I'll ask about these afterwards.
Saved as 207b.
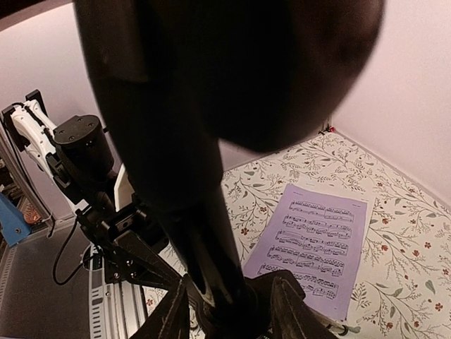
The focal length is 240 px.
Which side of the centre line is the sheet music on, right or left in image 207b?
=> right
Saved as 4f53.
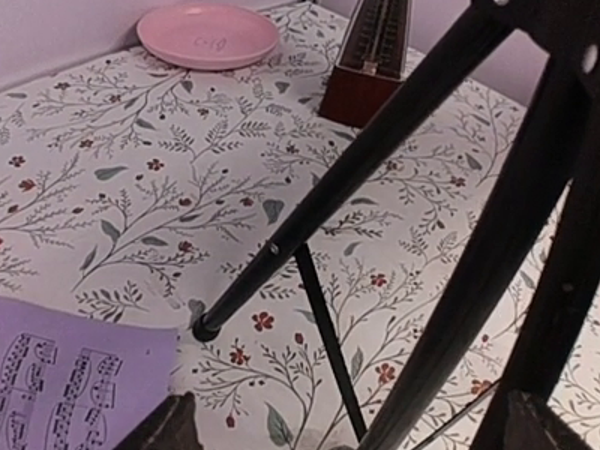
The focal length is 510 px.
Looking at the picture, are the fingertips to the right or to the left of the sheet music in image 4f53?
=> right
